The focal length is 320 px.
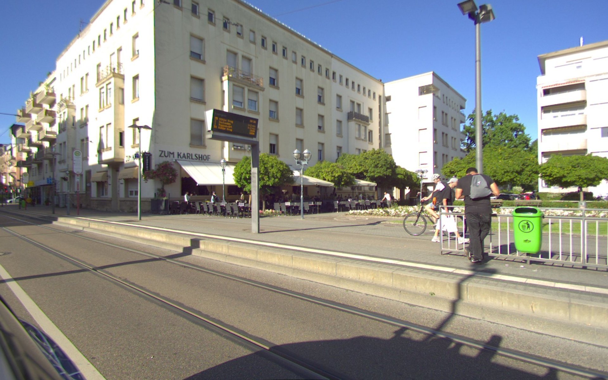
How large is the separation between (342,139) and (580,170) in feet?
77.7

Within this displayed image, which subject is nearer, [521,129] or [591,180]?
[591,180]

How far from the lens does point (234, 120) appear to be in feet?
29.9

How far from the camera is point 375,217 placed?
18131mm

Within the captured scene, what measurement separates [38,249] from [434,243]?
1104cm

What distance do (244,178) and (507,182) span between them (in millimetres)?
26033

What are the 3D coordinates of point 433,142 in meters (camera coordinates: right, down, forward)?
(19.46, -6.45, 45.66)

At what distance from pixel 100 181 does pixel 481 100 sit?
102ft

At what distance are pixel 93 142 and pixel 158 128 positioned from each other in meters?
13.2

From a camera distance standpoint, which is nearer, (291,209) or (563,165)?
(291,209)

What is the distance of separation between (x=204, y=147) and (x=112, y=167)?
30.2ft

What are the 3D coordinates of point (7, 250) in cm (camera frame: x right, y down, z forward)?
(-812, 167, 878)

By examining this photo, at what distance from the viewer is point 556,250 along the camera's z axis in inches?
199

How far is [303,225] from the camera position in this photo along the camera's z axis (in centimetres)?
1393

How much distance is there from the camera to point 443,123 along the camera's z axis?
48992mm

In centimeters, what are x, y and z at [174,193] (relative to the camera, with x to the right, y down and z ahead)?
(-935, 32, 2375)

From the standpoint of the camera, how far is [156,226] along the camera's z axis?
39.4 feet

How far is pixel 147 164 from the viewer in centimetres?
2270

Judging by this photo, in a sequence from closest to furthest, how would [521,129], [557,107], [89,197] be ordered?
[89,197]
[557,107]
[521,129]

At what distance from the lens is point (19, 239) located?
1115 centimetres

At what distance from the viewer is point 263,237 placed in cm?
879

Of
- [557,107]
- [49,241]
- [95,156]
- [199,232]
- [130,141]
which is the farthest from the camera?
[557,107]

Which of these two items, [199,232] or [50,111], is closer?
[199,232]
